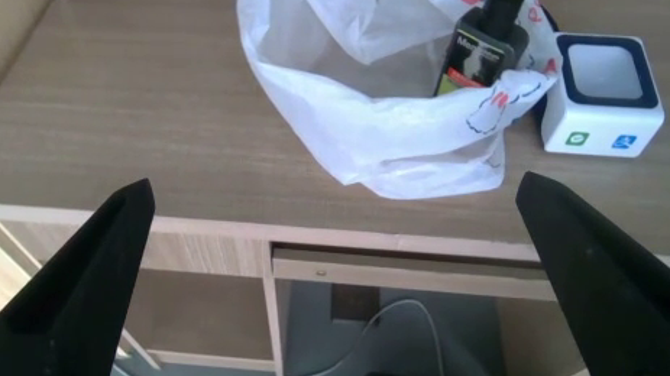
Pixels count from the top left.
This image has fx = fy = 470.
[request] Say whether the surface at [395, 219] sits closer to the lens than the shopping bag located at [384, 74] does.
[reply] Yes.
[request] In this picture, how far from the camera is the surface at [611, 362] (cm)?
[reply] 9.6 centimeters.
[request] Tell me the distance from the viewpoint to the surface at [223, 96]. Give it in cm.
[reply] The camera is 51.6 centimeters from the surface at [223, 96].
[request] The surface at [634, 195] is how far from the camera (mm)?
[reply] About 486 millimeters.
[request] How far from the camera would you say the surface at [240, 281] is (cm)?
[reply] The surface at [240, 281] sits about 101.8 centimeters away.
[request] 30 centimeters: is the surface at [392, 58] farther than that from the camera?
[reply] Yes.
